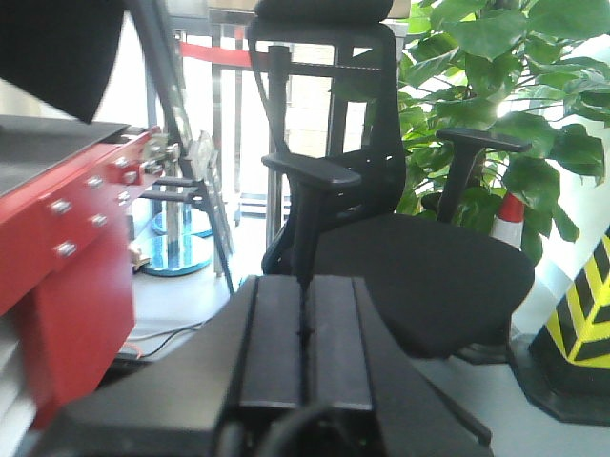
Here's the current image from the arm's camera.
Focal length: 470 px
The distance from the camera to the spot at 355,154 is 48.9 inches.
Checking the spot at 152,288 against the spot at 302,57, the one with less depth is the spot at 302,57.
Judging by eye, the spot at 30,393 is 20.8 inches from the camera.
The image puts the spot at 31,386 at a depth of 20.8 inches.
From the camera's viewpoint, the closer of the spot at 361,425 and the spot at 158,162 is the spot at 361,425.
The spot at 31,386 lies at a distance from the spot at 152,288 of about 50.9 inches.
